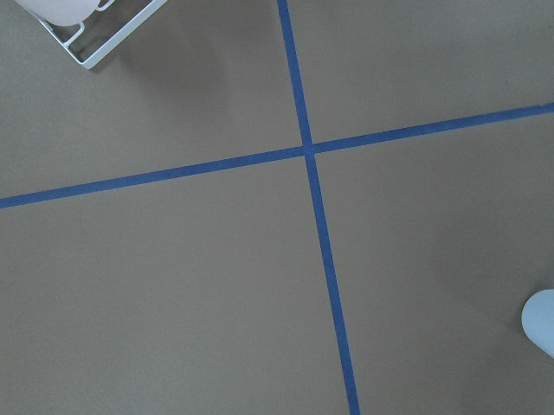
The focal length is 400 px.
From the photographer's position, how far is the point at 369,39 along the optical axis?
40.3 centimetres

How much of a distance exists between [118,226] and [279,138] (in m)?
0.184

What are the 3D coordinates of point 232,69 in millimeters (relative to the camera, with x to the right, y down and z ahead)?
(-45, -141, 405)

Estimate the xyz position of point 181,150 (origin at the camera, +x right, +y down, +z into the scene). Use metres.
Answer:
(-0.097, -0.059, 0.405)

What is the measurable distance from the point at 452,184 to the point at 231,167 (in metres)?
0.219

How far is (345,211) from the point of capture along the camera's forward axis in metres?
0.399

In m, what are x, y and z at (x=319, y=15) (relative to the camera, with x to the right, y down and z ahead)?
(0.043, -0.195, 0.404)

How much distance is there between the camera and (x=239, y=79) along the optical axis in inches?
15.93

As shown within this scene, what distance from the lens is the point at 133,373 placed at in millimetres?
401

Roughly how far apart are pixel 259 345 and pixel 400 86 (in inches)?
11.55

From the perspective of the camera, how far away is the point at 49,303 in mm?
405

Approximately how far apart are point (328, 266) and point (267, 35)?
0.240 meters

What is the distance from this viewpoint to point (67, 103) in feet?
1.341

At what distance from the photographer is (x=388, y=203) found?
398 millimetres

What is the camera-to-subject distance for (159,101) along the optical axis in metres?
0.406

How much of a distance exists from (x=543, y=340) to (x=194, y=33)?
0.440 meters

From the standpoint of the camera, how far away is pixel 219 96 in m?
0.405

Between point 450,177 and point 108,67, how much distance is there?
1.183ft
